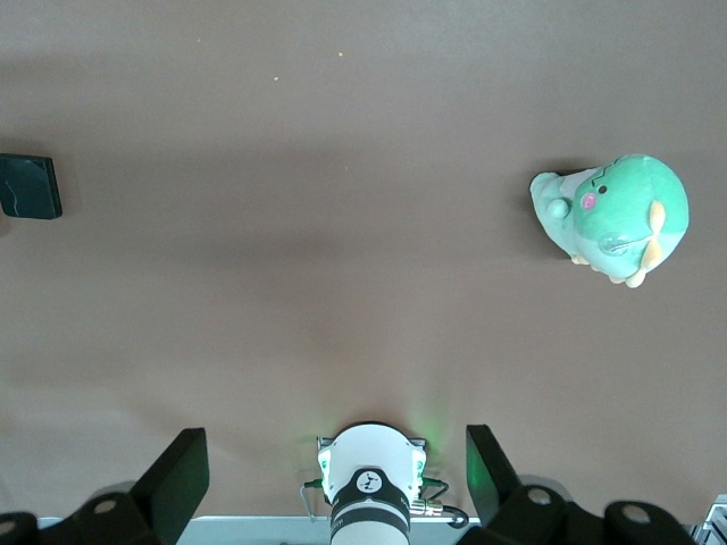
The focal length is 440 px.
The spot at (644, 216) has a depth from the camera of 0.407 metres.
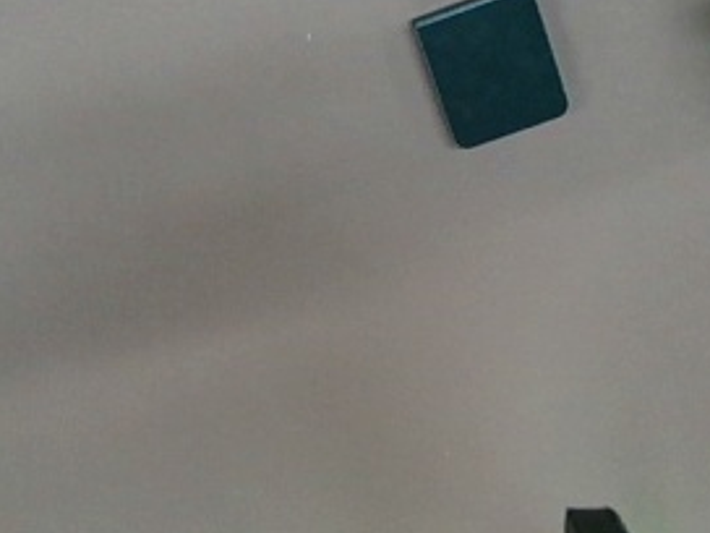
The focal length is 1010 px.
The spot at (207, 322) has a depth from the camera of 0.661 metres.
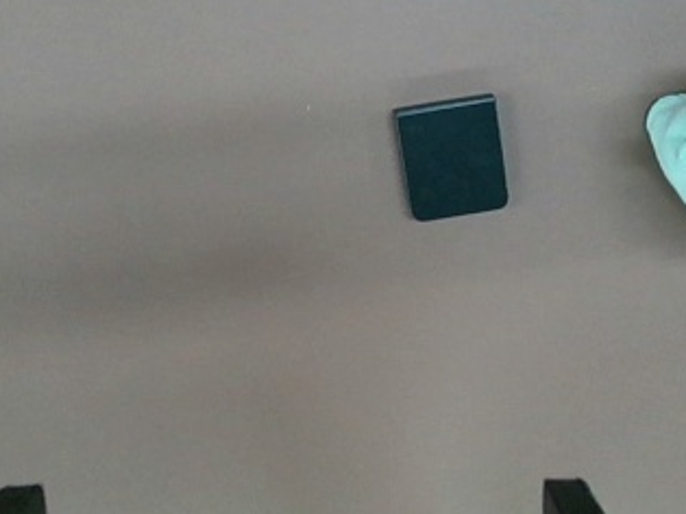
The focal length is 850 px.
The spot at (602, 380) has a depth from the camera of 0.662 metres.
